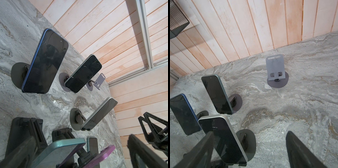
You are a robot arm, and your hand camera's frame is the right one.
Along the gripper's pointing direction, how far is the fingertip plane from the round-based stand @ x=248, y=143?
~12.3 cm
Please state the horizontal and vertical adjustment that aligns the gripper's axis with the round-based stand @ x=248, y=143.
0.9 cm to the left; 20.0 cm down
